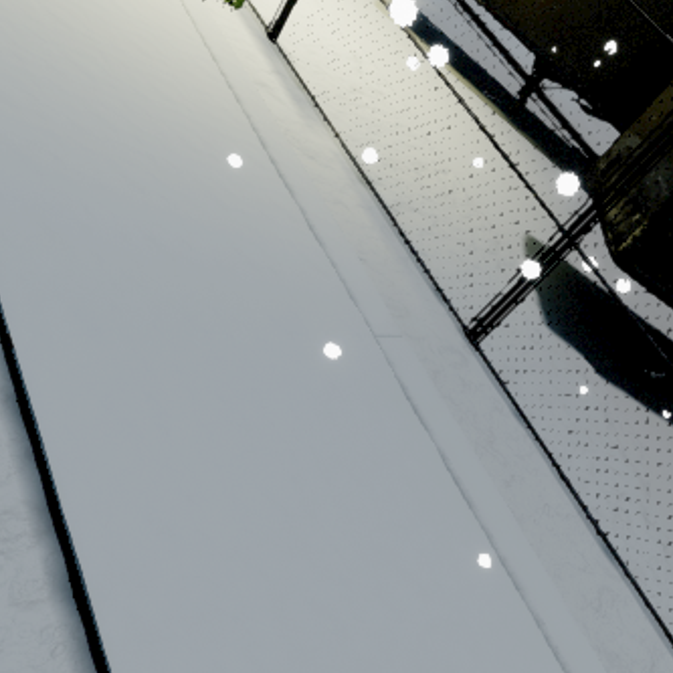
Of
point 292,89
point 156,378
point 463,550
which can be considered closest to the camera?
point 156,378

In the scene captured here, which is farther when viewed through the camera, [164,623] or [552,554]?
[552,554]

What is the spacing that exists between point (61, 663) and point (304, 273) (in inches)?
125

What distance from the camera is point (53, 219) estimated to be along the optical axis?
13.9ft

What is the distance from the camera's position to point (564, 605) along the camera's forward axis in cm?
416

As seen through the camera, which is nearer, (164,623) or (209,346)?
(164,623)

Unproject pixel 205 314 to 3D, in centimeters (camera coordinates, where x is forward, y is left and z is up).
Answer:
(436, 80, 13)

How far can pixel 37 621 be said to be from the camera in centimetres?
283

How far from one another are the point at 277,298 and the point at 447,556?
2192 millimetres

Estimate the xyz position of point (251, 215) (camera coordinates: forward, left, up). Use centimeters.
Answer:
(542, 63, 95)

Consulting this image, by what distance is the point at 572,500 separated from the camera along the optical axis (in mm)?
5375

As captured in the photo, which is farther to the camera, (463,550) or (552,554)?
(552,554)

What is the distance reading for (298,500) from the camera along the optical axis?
3708mm

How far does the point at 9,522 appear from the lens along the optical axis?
3.05 m

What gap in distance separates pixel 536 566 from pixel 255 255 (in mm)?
3059

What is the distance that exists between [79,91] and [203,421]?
298 centimetres

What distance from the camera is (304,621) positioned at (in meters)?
3.22

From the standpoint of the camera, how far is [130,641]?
110 inches

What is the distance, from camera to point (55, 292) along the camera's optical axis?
3862 mm

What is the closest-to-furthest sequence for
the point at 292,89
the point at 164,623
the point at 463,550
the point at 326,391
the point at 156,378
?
the point at 164,623, the point at 156,378, the point at 463,550, the point at 326,391, the point at 292,89

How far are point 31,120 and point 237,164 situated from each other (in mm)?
1334

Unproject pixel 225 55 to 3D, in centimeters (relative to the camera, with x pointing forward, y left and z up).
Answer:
(710, 106, 285)

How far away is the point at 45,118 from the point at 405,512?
359cm
